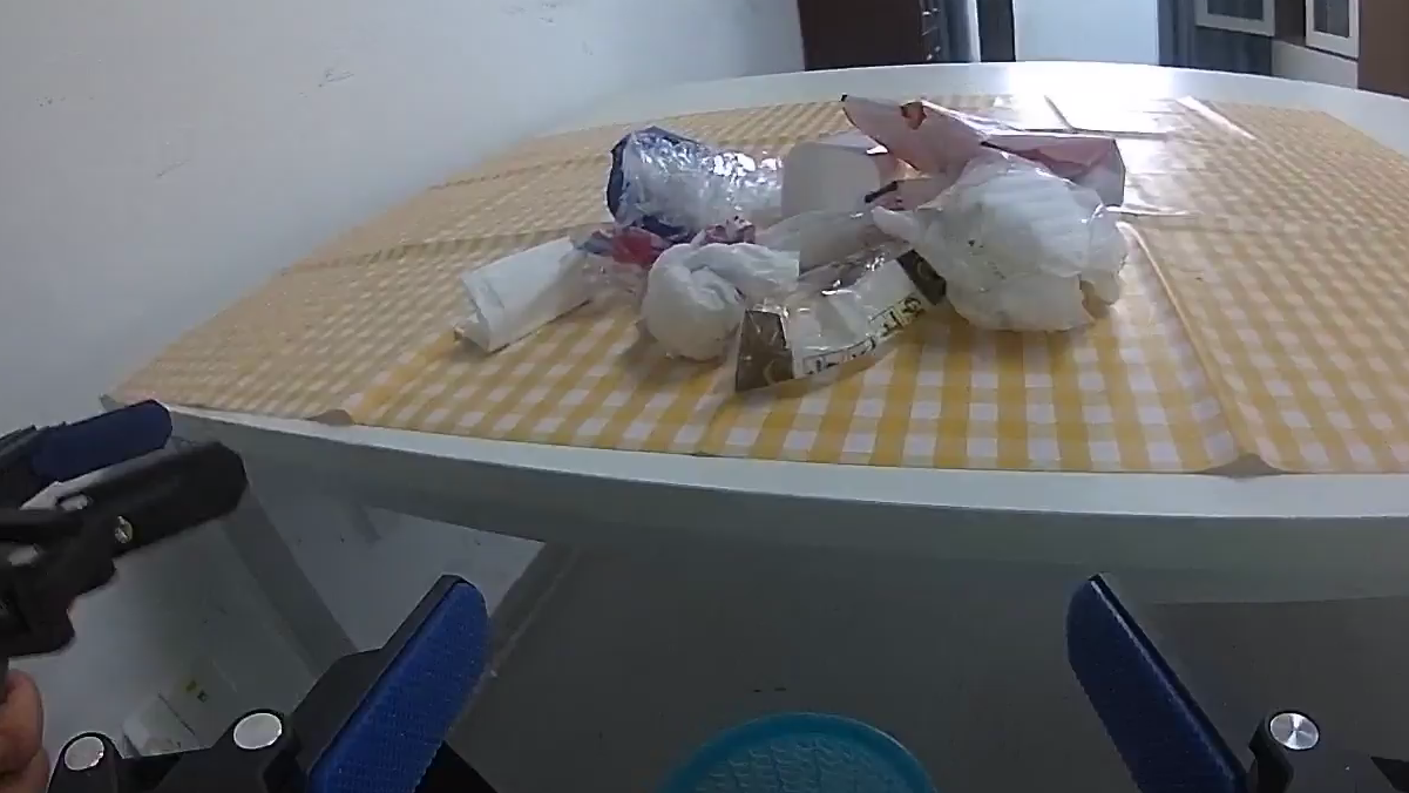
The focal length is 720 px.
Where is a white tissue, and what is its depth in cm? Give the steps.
Pixel: (699, 290)
Endpoints: (655, 338), (755, 244)
Span in the image = sqrt((755 - 655)^2 + (338 - 244)^2) = 137 px
Physical span: about 5.9 cm
Distance = focal length * physical span / span in the image = 720 * 5.9 / 137 = 31.0 cm
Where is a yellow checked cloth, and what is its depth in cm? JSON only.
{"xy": [1319, 306], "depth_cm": 29.1}
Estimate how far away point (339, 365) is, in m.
0.387
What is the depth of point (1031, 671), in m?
0.944
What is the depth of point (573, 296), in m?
0.391
